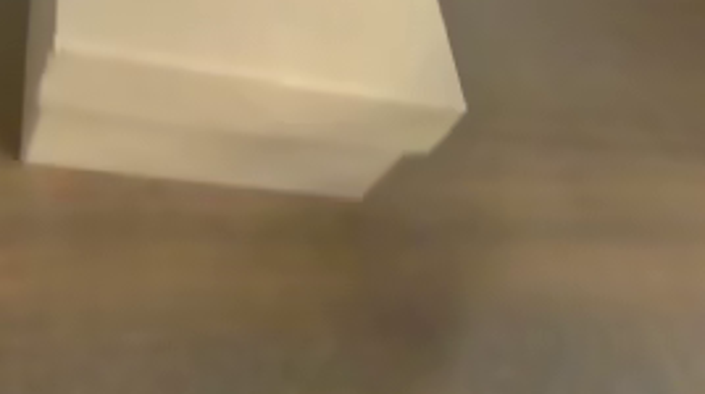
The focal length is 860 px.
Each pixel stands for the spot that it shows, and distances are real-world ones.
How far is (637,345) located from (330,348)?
201mm

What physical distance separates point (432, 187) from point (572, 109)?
0.500 ft

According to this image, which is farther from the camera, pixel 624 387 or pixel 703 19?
pixel 703 19

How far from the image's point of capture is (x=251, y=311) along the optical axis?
0.43 m

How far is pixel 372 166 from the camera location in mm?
455

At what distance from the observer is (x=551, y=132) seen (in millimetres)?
599

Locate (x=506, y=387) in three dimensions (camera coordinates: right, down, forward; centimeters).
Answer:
(7.8, 10.0, 47.8)

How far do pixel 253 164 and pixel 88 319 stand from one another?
114 mm

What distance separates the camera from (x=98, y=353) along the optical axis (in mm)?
380

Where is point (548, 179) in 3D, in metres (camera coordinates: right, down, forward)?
(0.121, -0.012, 0.576)

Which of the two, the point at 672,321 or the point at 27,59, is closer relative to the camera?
the point at 27,59

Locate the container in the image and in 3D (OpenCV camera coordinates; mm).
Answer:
(235, 22), at (-52, -78, 374)

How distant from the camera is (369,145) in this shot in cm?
43.2

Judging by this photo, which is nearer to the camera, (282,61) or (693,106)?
(282,61)

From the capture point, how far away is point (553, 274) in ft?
1.76

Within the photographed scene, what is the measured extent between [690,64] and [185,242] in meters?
0.47

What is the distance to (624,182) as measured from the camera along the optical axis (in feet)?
1.99

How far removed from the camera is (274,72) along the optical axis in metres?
0.37
